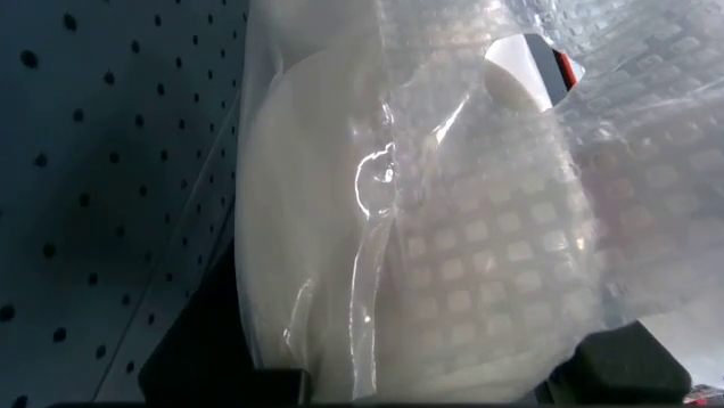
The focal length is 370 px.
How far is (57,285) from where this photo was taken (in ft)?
0.473

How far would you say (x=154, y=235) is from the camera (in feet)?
0.655

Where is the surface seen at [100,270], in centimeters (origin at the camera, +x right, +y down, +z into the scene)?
(-11.7, 3.0, 16.6)

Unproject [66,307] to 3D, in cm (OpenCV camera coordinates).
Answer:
(-12.0, 4.2, 14.9)

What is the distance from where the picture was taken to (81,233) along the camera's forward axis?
154mm

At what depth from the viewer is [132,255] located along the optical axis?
0.184 m

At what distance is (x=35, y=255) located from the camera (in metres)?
0.135

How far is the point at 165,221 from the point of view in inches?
8.28

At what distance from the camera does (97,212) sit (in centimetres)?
16.2

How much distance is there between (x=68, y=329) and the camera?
0.494 feet

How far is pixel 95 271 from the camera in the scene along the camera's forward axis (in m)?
0.162
